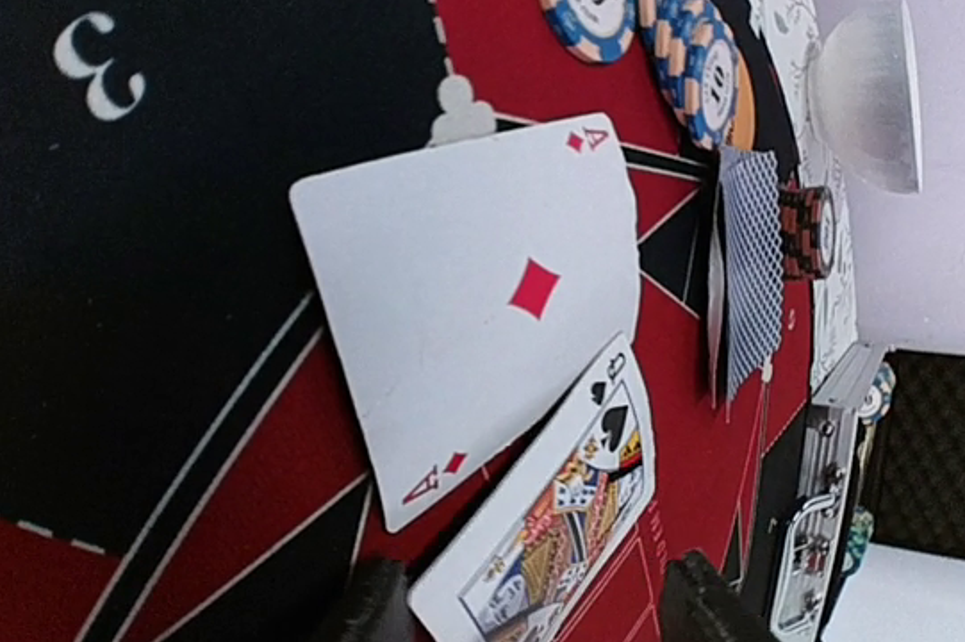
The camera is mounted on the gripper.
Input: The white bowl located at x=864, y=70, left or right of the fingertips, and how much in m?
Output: right by 0.18
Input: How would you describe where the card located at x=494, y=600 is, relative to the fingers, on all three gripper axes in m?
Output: left by 0.01, then down by 0.02, then forward by 0.01
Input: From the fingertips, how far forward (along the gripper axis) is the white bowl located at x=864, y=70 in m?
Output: 0.23
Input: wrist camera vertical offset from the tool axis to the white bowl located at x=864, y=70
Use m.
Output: up by 0.07
